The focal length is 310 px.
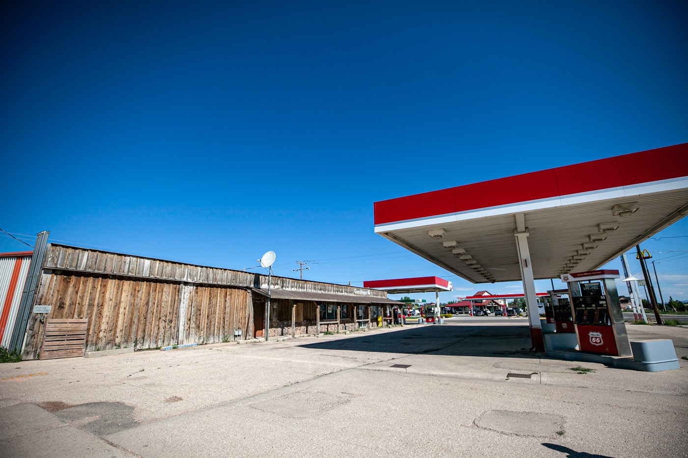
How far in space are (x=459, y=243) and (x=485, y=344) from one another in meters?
5.13

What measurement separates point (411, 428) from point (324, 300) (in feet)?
68.7

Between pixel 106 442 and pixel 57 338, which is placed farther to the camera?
pixel 57 338

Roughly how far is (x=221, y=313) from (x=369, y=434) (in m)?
16.7

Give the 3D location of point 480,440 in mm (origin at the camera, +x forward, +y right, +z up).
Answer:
(3854, 1697, -2629)

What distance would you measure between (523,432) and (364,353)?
9.27 metres

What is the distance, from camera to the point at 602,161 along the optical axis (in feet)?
29.6

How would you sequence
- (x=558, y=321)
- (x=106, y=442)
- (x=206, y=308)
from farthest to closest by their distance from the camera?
(x=206, y=308), (x=558, y=321), (x=106, y=442)

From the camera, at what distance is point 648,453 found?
133 inches

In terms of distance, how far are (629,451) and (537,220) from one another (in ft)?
31.4

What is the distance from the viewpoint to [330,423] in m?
4.56

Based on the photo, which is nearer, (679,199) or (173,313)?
(679,199)

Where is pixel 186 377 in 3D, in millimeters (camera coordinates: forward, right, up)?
(8195, -4155, -3927)

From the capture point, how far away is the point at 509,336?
18.5 meters

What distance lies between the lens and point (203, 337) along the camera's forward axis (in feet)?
57.1

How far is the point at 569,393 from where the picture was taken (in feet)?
19.5

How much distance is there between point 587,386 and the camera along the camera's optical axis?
648 cm

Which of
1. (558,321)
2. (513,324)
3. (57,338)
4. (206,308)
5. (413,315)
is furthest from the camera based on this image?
(413,315)

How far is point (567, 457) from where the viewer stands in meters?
3.34

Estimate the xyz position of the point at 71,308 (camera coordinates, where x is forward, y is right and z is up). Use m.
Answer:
(12.48, -10.98, -3.21)

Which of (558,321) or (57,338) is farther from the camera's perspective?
(558,321)

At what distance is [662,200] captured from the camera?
31.4 feet

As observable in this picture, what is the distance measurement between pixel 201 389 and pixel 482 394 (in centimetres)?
589
